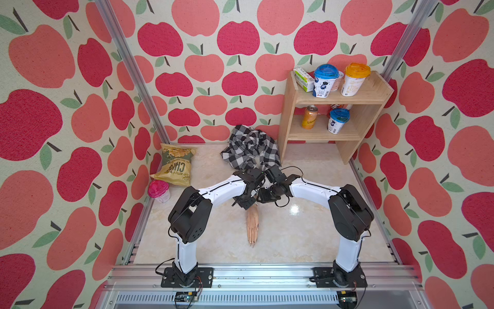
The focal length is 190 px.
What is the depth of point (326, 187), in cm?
58.3
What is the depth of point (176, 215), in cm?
51.8
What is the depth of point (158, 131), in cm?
115.8
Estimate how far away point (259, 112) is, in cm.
110.6
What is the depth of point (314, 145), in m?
1.247
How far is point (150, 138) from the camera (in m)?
1.077
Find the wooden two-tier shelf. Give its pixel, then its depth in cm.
(371, 94), 82.9 cm
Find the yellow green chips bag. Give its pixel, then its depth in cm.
(176, 160), 104.1 cm
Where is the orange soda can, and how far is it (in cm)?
(310, 113), 93.3 cm
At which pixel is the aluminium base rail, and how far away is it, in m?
(237, 283), 0.761 m
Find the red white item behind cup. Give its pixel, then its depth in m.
(348, 106), 1.065 m
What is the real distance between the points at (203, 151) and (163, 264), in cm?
66.4
